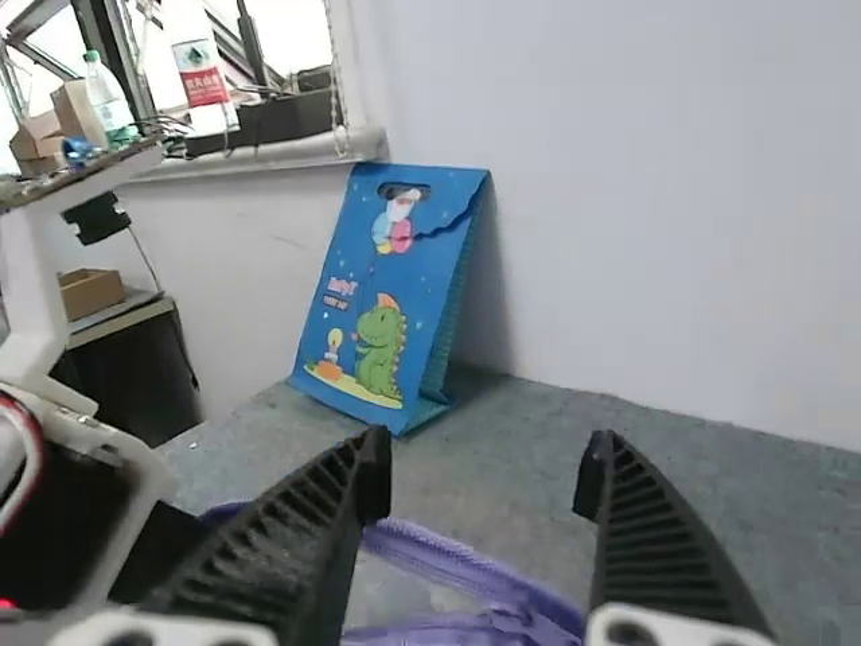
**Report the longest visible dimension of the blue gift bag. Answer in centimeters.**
about 24.4 cm

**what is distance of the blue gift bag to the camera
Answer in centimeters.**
about 58.0 cm

